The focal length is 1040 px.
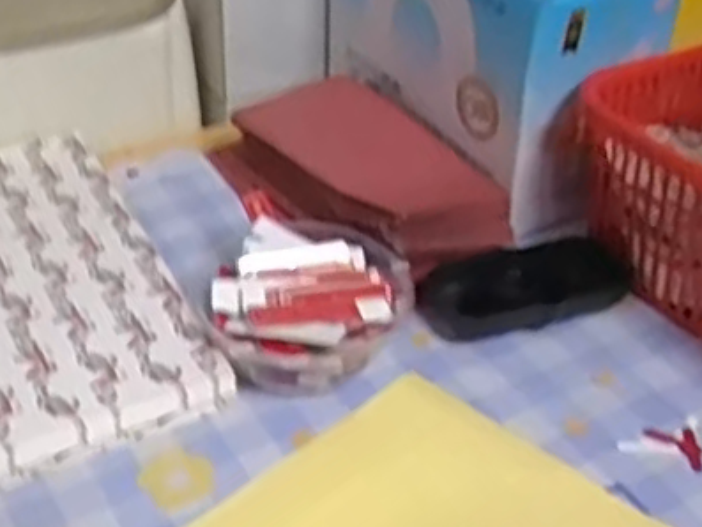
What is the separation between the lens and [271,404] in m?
0.53

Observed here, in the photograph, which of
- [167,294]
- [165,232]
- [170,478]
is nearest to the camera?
[170,478]

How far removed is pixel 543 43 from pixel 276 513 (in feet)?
0.95

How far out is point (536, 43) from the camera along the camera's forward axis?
1.877 ft

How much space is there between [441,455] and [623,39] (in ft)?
0.89

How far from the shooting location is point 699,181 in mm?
526

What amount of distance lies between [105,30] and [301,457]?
334 millimetres

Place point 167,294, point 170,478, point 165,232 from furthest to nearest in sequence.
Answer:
point 165,232
point 167,294
point 170,478

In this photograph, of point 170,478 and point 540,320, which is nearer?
point 170,478

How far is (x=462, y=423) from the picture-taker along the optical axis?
0.51m

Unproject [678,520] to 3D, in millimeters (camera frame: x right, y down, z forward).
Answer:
(149, 117, 482)

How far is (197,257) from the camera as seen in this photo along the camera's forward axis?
626mm

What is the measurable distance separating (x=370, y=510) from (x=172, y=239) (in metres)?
0.25

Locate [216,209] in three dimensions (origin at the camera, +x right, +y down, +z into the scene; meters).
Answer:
(-0.089, -0.035, 0.679)

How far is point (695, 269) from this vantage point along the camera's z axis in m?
0.57

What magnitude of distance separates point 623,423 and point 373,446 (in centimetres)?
13.0

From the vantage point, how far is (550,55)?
58.0 centimetres

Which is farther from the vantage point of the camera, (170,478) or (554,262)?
(554,262)

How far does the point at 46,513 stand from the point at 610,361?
29.9cm

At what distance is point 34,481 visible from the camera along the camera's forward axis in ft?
1.58

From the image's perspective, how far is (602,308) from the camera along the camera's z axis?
59.7 cm

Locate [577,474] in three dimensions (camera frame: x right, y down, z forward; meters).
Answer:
(0.105, 0.099, 0.492)

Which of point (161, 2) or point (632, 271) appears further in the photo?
point (161, 2)
